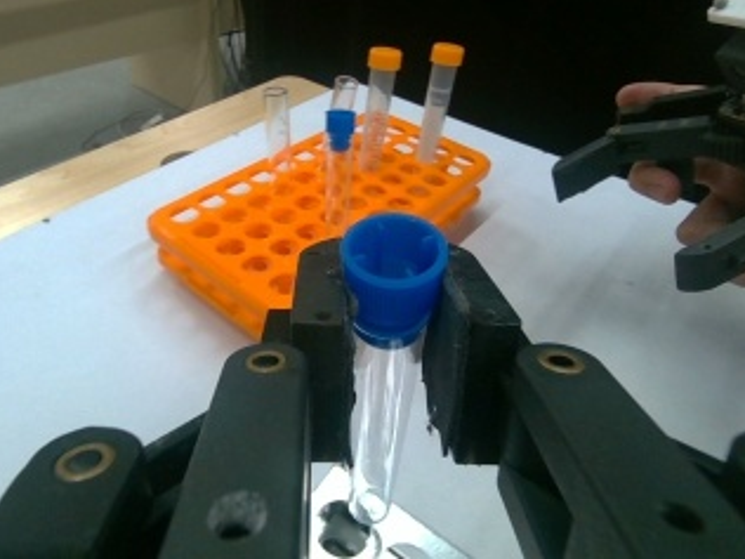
Compared with the blue cap at [394, 246], is the orange rack at [232, 234] farther from the camera or closer to it?
Answer:
farther
For the tube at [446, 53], the stationary target, which direction must the orange rack at [232, 234] be moved horizontally in the image?
Answer:
right
in this photo, which way does the blue cap at [394, 246] have to slide to end up at the orange rack at [232, 234]: right or left?
Answer:
left
does moving the blue cap at [394, 246] to the tube mean bringing it closer to the camera or farther from the camera?
Answer:
farther
